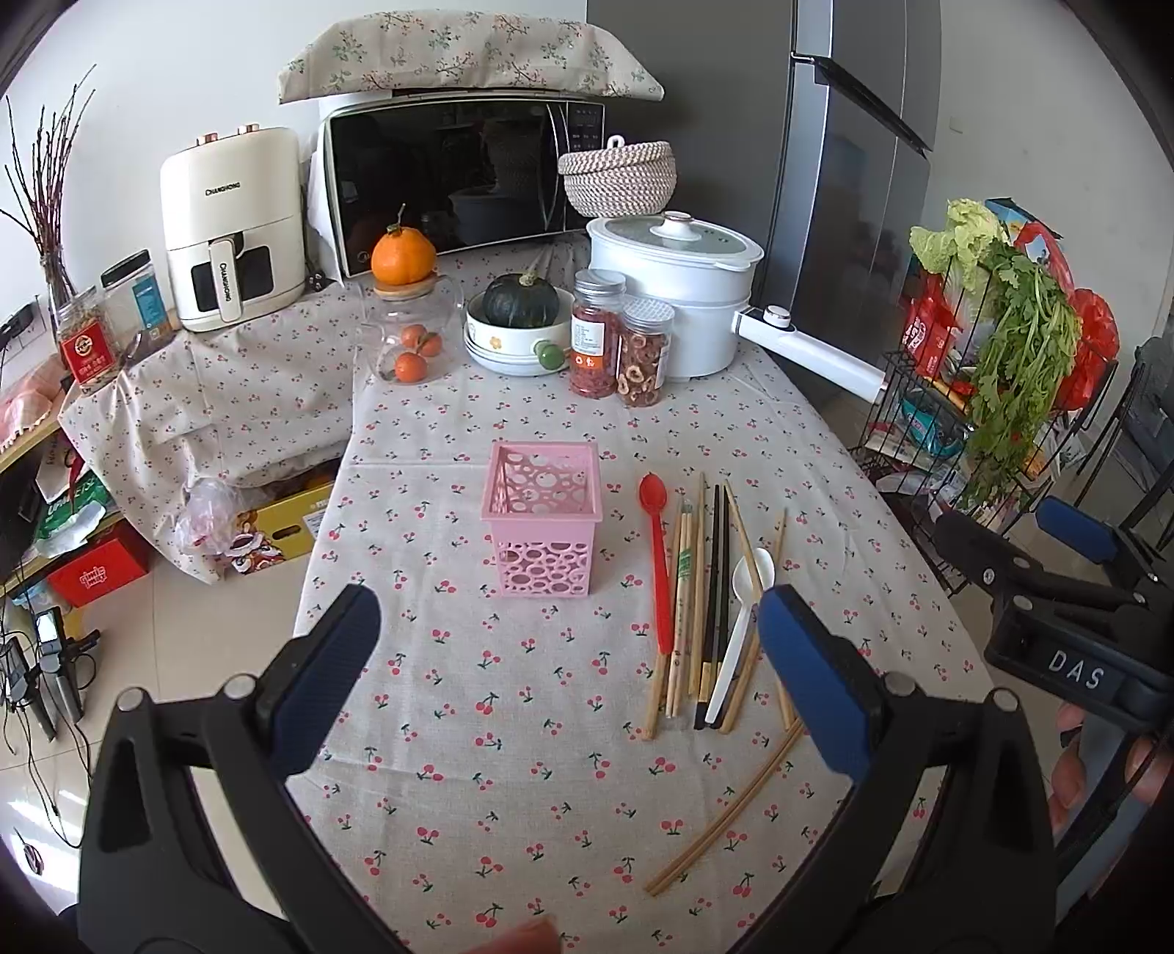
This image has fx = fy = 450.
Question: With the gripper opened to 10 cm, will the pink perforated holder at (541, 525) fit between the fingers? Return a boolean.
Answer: True

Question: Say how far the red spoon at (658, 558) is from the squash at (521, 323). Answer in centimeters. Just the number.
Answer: 33.6

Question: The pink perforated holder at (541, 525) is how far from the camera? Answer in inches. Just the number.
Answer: 11.2

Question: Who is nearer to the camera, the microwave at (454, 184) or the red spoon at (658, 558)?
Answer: red spoon

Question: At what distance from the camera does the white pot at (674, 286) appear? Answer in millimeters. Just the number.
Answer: 477

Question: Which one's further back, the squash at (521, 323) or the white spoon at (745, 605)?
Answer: squash

